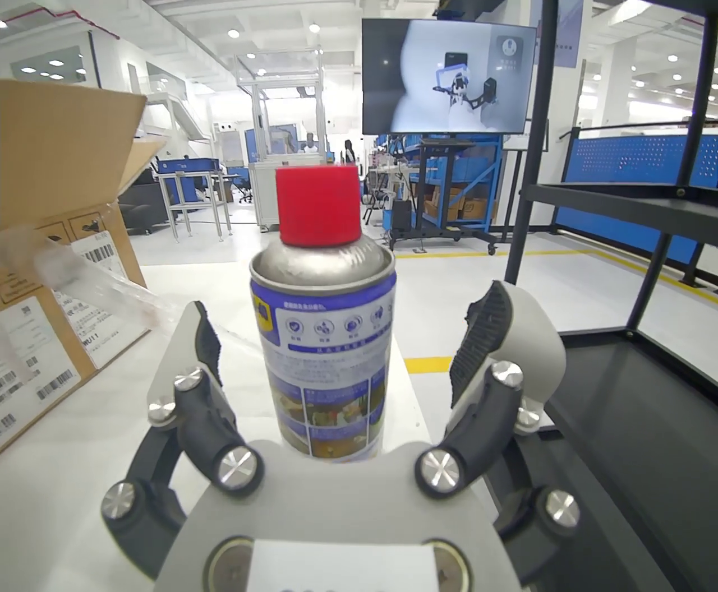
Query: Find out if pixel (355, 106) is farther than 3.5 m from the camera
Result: Yes.
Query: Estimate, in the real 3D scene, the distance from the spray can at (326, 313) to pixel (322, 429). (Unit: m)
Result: 0.065 m.
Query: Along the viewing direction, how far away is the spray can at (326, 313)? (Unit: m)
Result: 0.100 m.
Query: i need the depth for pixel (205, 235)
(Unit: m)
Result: 3.402 m.
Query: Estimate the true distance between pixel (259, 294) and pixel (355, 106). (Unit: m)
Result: 5.716 m.
